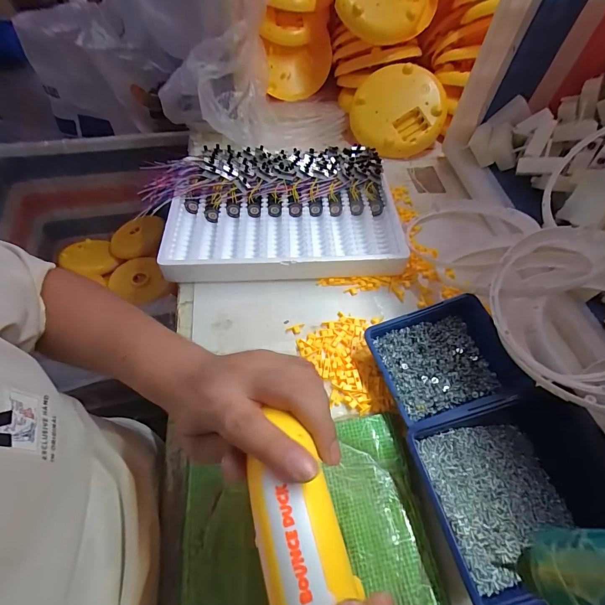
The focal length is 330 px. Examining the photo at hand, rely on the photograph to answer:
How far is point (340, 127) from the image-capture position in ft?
2.293

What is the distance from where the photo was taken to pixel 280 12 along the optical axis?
0.666 meters

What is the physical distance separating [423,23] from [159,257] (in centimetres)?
65.7

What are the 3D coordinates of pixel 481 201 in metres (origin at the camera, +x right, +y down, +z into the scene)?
(0.289, -0.163, 0.539)

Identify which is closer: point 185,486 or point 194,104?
point 185,486

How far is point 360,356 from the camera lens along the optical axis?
407mm

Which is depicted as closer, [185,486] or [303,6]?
[185,486]

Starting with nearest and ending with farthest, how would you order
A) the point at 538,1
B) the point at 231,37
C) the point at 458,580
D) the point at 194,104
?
1. the point at 458,580
2. the point at 538,1
3. the point at 231,37
4. the point at 194,104

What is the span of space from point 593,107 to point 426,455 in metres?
0.619

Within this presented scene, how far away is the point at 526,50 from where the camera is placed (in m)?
0.503

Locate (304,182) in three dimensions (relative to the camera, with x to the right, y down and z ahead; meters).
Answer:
(0.003, -0.196, 0.544)

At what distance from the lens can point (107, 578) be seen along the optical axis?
10.07 inches

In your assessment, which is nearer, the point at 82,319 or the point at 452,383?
the point at 82,319

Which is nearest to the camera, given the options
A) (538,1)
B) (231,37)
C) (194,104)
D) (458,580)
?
(458,580)

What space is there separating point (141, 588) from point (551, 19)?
0.816 metres

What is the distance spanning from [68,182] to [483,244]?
3.571ft

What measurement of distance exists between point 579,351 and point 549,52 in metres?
0.448

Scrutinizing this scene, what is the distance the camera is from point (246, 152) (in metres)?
0.562

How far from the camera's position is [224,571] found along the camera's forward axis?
0.286 metres

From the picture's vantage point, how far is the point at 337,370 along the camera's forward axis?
396mm

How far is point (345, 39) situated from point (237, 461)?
0.824 m

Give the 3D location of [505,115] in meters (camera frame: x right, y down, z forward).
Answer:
(0.350, -0.323, 0.576)

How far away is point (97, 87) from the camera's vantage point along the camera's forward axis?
0.974 metres
